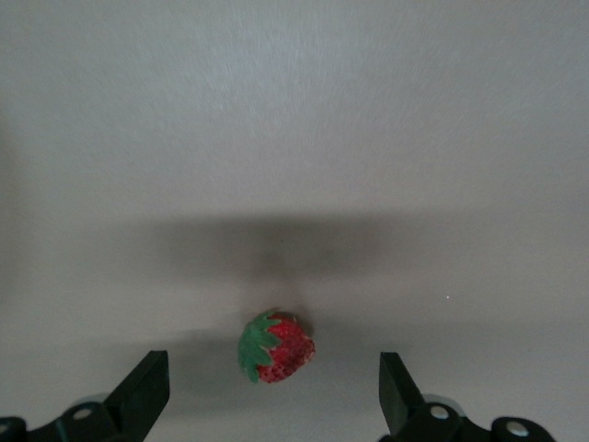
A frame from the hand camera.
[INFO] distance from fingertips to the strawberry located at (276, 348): 1.0 cm
